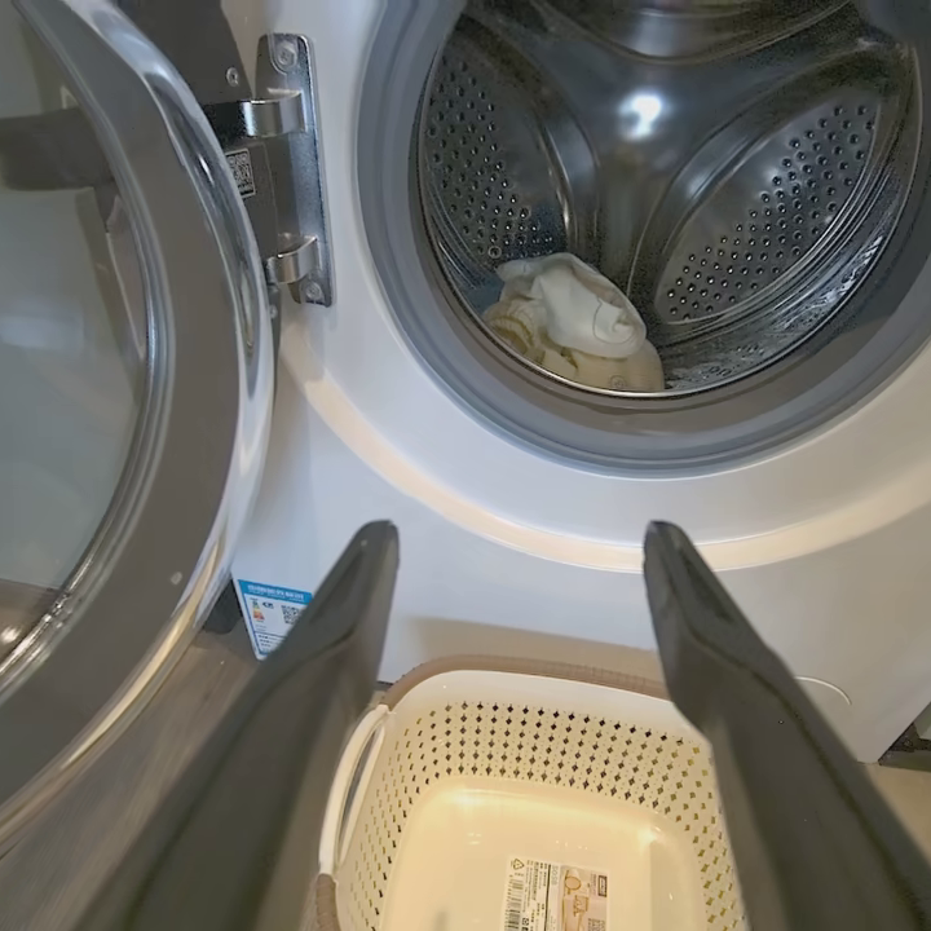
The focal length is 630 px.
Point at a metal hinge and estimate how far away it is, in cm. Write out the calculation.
Position in the image: (264, 124)
Edges: (256, 58), (277, 283)
Apparent size = sqrt((277 - 256)^2 + (283 - 58)^2) = 226 px
Physical size: about 10.9 cm
Distance from the camera = focal length * physical size / apparent size = 630 * 10.9 / 226 = 30.4 cm
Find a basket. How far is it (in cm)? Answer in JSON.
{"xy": [523, 812], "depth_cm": 53.5}
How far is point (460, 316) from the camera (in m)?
0.406
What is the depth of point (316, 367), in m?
0.408
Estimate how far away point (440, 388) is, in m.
0.409
